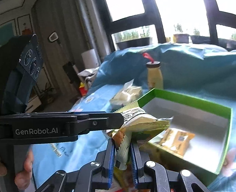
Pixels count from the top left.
| the white-lined box seen at x=188, y=97–the point at x=126, y=60 distance | 0.491 m |
| lens-to-orange packet seen at x=177, y=141 distance | 0.219 m |
| which nearer the white-lined box seen at x=188, y=97 vs the point at x=138, y=162 | The point at x=138, y=162 |
